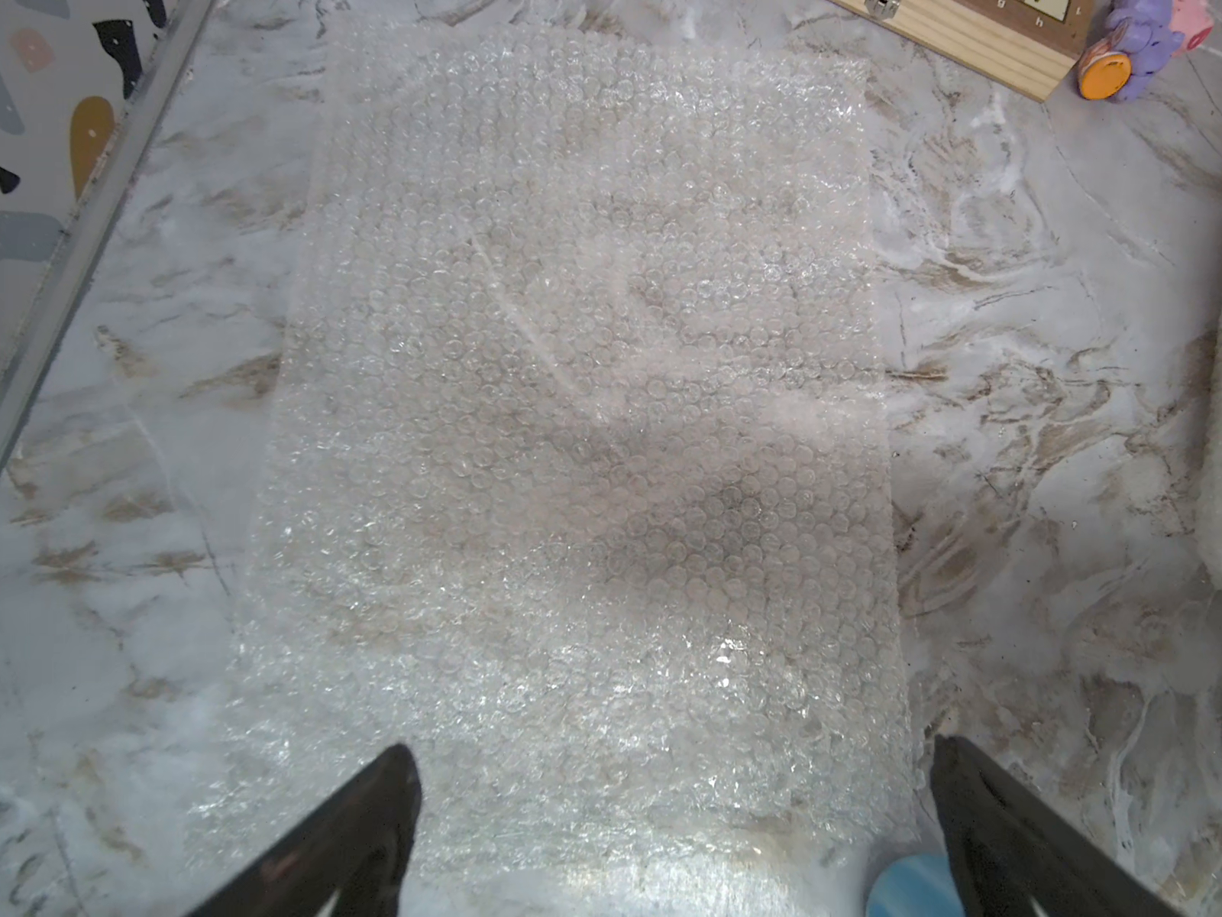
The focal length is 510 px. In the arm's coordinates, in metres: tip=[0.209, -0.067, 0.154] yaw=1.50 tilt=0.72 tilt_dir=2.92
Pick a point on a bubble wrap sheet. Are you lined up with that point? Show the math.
Bubble wrap sheet: at (570, 581)
Where the gripper would land if lowered straight down: (643, 662)
Gap right in the image ≈ -0.034 m
Gap up in the image ≈ 0.035 m
Image right, in the arm's axes = (cos(yaw), sin(yaw)) = (cos(1.50), sin(1.50)) = (0.071, 0.997)
Image up, in the arm's axes = (-sin(yaw), cos(yaw)) = (-0.997, 0.071)
Move = gap right × image right + gap up × image up = -0.034 × (0.071, 0.997) + 0.035 × (-0.997, 0.071) = (-0.037, -0.031) m
New position = tip + move = (0.209, -0.067) + (-0.037, -0.031) = (0.172, -0.098) m
Length of the move = √((-0.037)² + (-0.031)²) = 0.048 m
Lined up (within 0.02 m)? 0.048 ≥ 0.02, so no
